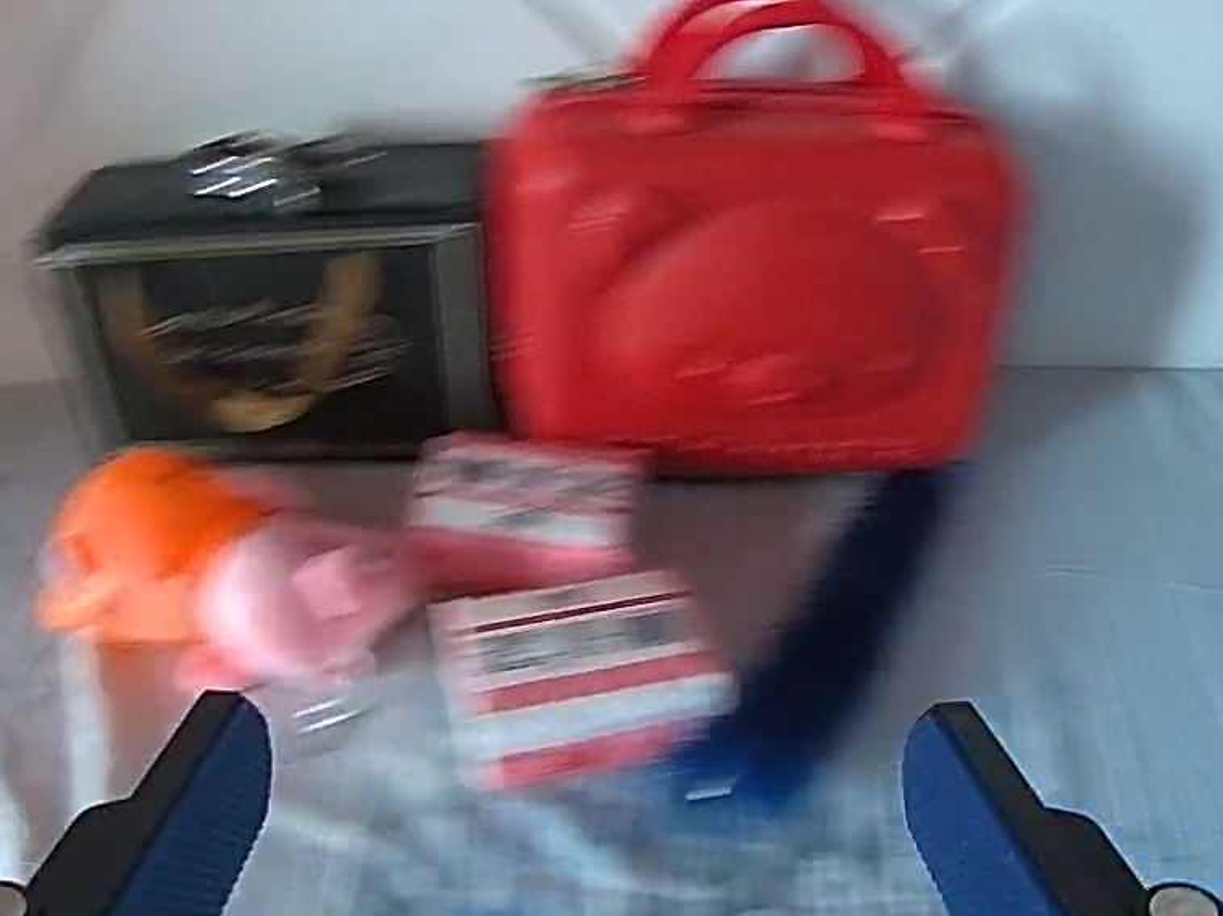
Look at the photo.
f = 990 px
**Question:** If a slot were just wide enough for the pink-and-white printed box located at [594, 676] to pass through, could the red bag located at [728, 276] pass through it too?
**Answer:** No

**Question:** Suppose a drawer is sized exactly for the pink-and-white printed box located at [594, 676]. Could the red bag located at [728, 276] go in it?
**Answer:** No

